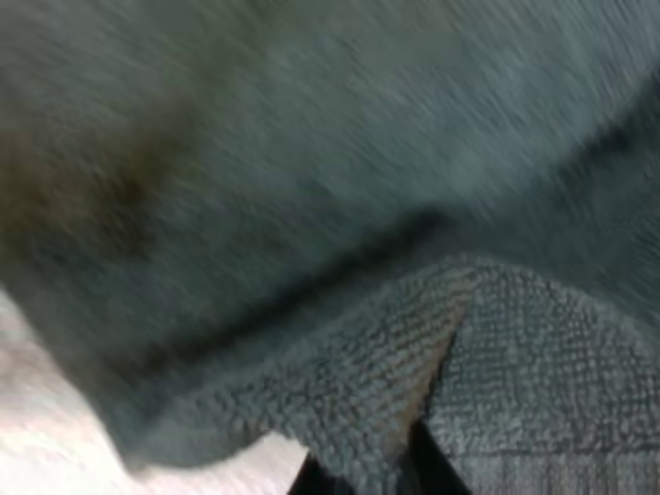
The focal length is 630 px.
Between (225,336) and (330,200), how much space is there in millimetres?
32

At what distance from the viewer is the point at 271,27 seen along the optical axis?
10.0 cm

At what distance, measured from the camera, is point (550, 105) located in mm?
121

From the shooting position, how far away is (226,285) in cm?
11.6

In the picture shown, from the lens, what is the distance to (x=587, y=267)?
0.13 m

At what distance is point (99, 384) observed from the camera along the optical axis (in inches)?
4.55

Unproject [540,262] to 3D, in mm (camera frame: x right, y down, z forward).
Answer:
(41, 1, 130)

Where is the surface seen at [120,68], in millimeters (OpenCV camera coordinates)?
(-34, -29, 96)

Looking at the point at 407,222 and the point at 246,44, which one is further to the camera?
the point at 407,222

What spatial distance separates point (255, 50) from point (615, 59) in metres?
0.07

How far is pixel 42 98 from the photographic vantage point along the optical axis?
94mm

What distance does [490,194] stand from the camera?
12.4 centimetres

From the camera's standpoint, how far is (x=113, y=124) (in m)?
0.10

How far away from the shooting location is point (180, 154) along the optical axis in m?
0.10

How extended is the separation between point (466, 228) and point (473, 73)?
2.9 cm

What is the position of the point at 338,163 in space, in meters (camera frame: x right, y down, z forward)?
(-0.001, -0.017, 0.113)

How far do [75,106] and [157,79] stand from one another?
1.3 cm

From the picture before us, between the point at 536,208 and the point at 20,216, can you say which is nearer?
the point at 20,216

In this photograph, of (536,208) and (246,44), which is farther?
(536,208)

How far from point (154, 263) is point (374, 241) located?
4.1cm

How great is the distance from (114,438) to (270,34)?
81 mm
